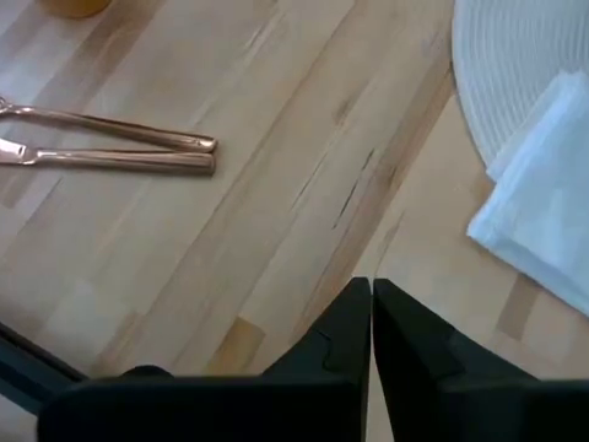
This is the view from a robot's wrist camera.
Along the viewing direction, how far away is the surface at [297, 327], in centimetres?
23.4cm

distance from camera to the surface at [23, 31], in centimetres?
27.9cm

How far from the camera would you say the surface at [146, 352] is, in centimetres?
23.9cm

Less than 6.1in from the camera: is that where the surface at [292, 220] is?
Nope

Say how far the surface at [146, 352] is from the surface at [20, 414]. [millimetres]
74mm

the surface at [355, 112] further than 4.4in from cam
Yep

